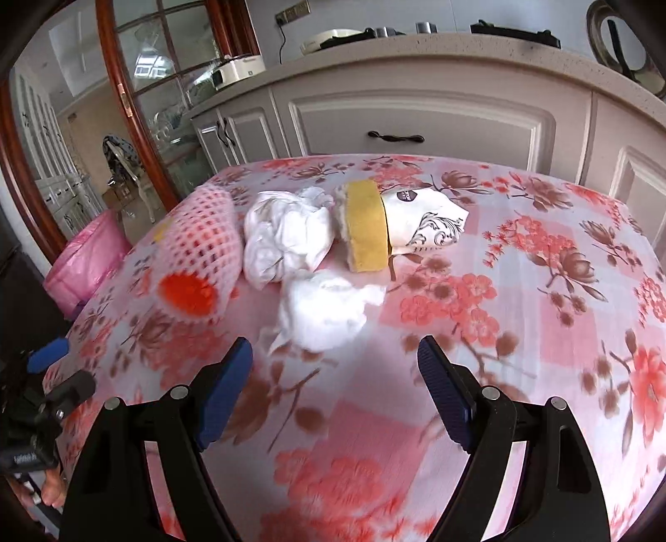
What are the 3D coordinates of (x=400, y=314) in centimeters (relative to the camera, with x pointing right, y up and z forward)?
(4.3, -2.6, 16.5)

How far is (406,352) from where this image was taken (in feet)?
0.474

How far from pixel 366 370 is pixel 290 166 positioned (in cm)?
37.2

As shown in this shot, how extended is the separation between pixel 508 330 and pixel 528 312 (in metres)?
0.024

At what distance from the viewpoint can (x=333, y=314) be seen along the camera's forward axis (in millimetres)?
141

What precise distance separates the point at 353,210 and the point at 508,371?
5.57 inches

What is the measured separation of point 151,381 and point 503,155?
550 millimetres

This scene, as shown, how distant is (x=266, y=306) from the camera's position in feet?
0.635

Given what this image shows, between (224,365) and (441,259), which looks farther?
(441,259)

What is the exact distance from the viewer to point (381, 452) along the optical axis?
10.7 cm

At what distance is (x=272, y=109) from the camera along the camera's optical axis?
24.21 inches

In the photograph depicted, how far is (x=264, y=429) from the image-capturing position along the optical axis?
12.7 cm

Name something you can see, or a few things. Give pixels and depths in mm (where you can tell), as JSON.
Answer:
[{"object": "pink foam fruit net", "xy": [200, 250]}, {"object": "printed white wrapper", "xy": [424, 220], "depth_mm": 163}, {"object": "pink bag", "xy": [81, 260]}, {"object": "wood-framed glass door", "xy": [137, 104]}]

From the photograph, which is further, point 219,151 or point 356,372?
point 219,151

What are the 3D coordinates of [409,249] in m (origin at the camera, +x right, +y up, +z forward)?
(0.056, 0.019, 0.188)

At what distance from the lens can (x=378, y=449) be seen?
0.357 ft

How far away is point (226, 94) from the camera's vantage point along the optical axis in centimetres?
65.0

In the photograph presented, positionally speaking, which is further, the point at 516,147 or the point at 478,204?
the point at 516,147
